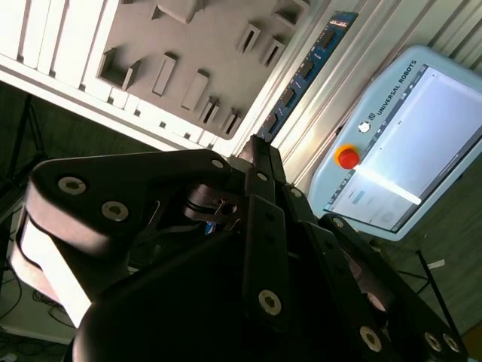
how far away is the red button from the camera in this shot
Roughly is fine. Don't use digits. seventeen inches
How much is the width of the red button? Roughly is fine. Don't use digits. one inch
